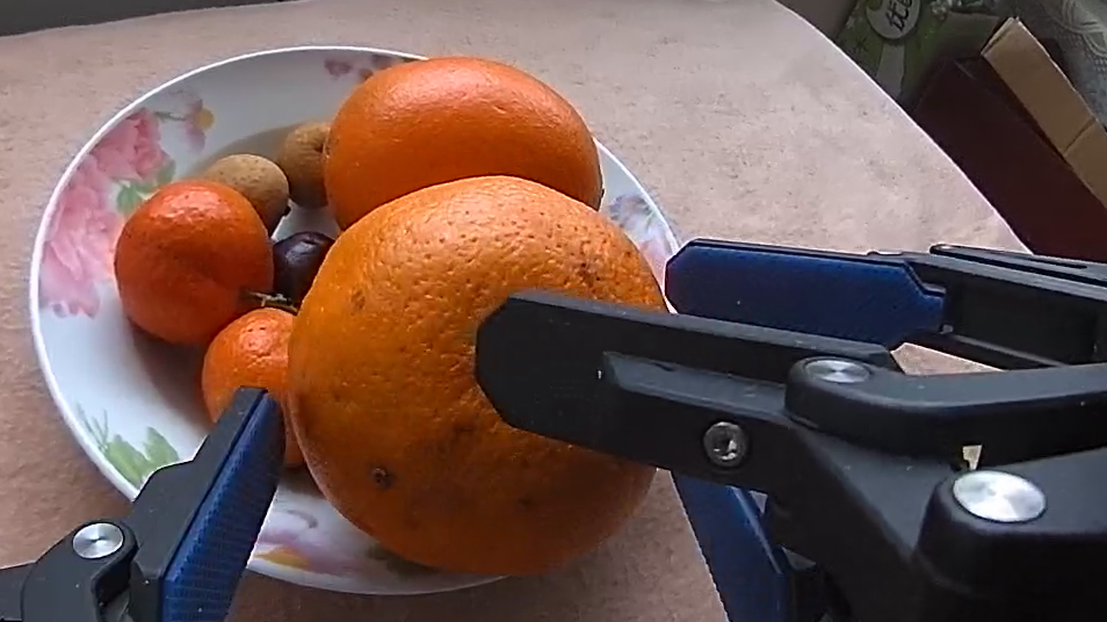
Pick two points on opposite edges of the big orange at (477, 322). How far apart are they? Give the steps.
Actual span ≈ 6.9 cm
Endpoints: (460, 571), (487, 177)
Span in the image = √((487 − 460)² + (571 − 177)²) = 395 px
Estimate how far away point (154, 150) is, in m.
0.20
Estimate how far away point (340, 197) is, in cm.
18.3
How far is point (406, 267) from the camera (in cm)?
11.2
